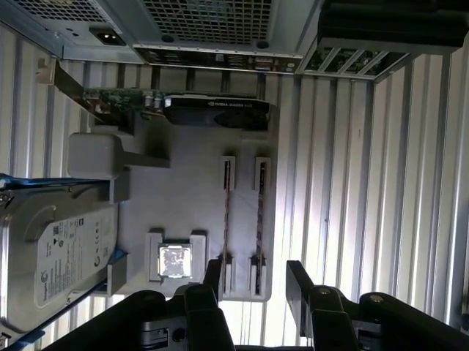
width check, the small square silver processor chip vs 80 millimetres: is it wider
Answer yes or no.
=> no
Which is further off, the small square silver processor chip or the hard drive at (59,229)?
=> small square silver processor chip
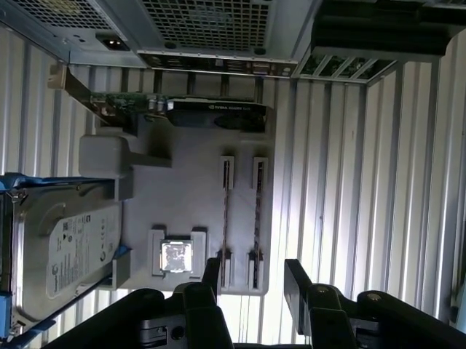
Which is further off, the hard drive at (62,228) or the small square silver processor chip?
=> small square silver processor chip
